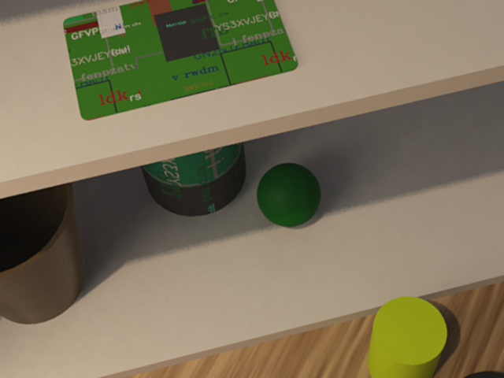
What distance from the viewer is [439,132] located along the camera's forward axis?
56.0cm

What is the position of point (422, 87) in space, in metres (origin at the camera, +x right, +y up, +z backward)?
(0.065, 0.039, -0.321)

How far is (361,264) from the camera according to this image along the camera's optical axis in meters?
0.513

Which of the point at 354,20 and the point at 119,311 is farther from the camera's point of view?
the point at 119,311

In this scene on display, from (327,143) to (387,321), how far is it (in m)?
0.152

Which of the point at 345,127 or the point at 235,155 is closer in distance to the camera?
the point at 235,155

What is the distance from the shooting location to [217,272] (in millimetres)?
516

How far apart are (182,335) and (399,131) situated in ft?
0.652

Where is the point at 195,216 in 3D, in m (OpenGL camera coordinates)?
(-0.036, -0.017, -0.530)

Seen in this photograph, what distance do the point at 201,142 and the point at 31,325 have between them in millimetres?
241

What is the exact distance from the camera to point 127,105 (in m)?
0.320

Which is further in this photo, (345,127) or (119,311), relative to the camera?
(345,127)

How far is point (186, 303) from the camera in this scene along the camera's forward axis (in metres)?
0.506

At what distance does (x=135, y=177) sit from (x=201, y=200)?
0.207 ft

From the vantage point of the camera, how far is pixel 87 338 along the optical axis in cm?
49.8

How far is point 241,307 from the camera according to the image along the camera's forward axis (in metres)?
0.503

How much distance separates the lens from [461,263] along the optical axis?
1.672 feet
